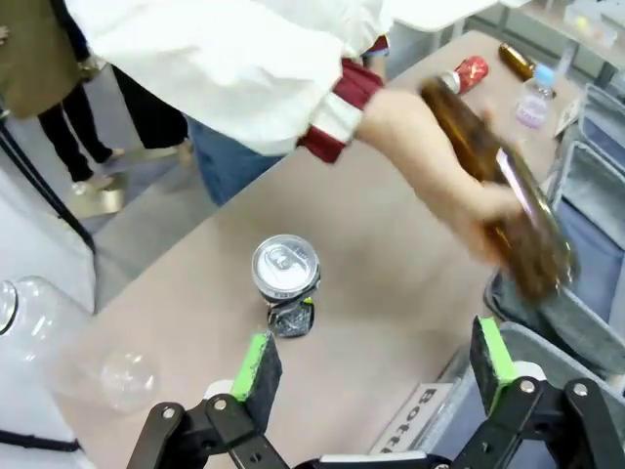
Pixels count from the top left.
At what distance from the camera does the spot at <399, 19> appear? (in mm) 812 mm
Identify the one closer to the camera: the spot at <279, 193> or the spot at <416, 161>. The spot at <416, 161>
Let me check the distance from the spot at <416, 161> to the spot at <399, 19>. (in mm) 808 mm
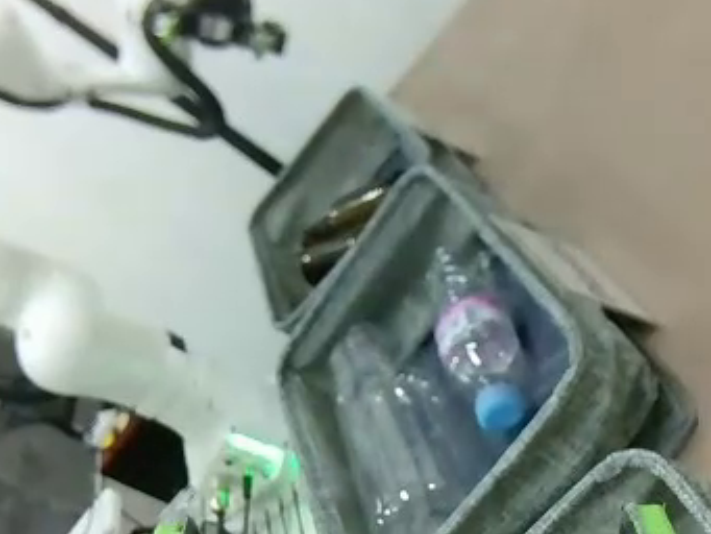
At what distance from the camera does the spot at <297, 507> appear? (in mm) 887 mm
Identify the one closer to the camera: the spot at <180, 182> or the spot at <676, 386>. The spot at <676, 386>
Let me check the distance from the spot at <418, 172> to the spot at <297, 507>. (in mm) 493 mm
